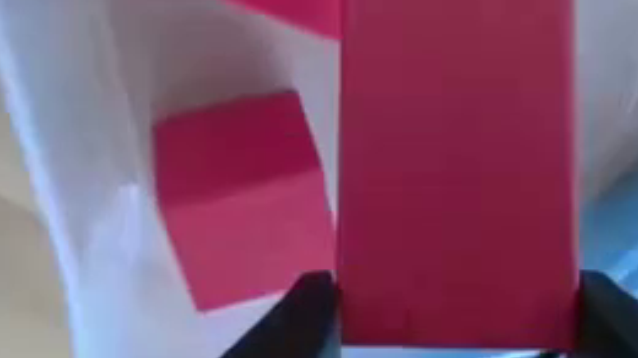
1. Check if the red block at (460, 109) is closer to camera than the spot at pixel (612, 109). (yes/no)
Yes
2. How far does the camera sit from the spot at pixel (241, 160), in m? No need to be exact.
Approx. 0.16 m
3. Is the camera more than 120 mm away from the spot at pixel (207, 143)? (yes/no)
Yes
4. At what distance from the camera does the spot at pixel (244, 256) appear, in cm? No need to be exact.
Approx. 17 cm
